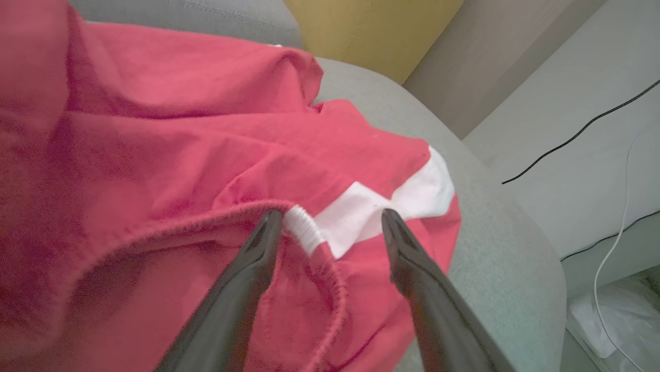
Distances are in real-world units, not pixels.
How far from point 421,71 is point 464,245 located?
61.4cm

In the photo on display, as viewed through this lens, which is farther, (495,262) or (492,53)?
(492,53)

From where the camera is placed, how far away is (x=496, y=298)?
9.19 inches

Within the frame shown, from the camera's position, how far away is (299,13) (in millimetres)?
527

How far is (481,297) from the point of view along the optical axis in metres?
0.225

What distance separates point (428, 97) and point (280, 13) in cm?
43.9

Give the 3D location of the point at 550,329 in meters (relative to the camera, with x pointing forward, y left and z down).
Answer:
(0.240, -0.219, 0.131)

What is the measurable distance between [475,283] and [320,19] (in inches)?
21.82

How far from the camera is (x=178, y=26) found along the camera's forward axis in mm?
409

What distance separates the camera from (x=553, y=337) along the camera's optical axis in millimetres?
236

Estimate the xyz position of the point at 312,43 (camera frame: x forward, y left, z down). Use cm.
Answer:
(55.1, 3.9, -34.1)

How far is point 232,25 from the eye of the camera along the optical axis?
469 millimetres

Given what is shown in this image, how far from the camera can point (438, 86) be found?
685 millimetres

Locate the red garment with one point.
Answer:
[180, 150]

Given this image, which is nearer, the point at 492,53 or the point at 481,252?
the point at 481,252

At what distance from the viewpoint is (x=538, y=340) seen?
22.6cm

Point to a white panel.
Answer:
(355,215)

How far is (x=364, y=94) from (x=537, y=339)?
0.358 m
